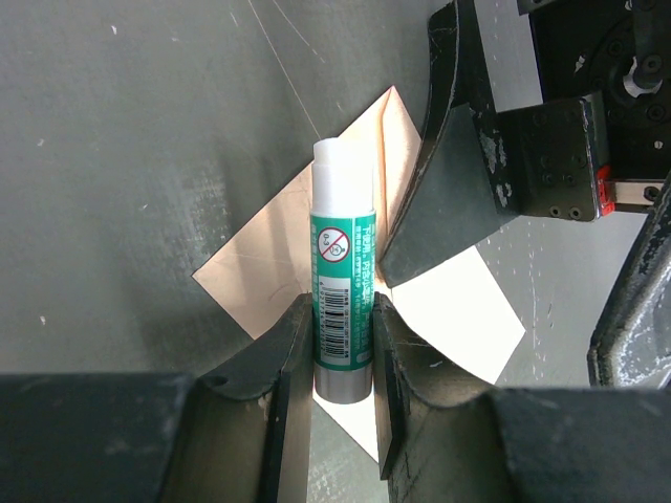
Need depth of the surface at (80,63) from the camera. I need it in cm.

10.9 cm

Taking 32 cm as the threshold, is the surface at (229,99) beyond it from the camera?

no

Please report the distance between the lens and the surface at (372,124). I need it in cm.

16.8 cm

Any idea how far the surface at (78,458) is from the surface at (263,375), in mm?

50 mm

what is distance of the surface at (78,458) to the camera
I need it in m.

0.030 m

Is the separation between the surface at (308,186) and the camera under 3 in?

no

